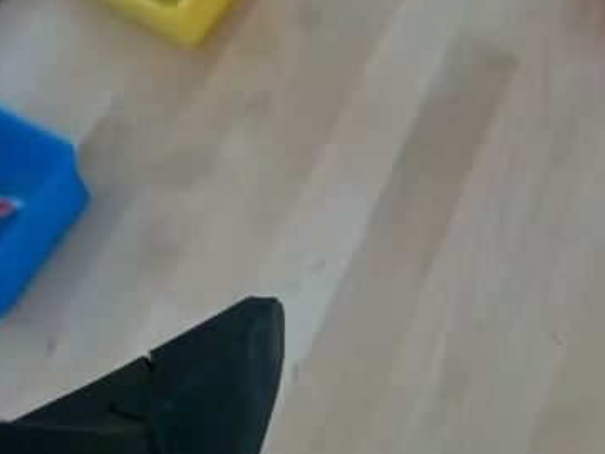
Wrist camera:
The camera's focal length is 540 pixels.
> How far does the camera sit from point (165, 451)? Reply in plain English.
In this image, the depth of point (165, 451) is roughly 68 millimetres.
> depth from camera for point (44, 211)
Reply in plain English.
The photo places point (44, 211) at a depth of 317 millimetres.
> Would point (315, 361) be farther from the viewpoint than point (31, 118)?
Nope
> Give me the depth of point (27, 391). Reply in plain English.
The range from the camera to point (27, 391) is 333 millimetres.
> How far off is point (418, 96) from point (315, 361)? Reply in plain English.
Straight-line distance, point (315, 361) to point (418, 96): 187 millimetres.
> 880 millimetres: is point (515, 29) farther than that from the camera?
Nope
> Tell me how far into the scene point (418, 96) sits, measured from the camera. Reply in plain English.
The depth of point (418, 96) is 364 millimetres.
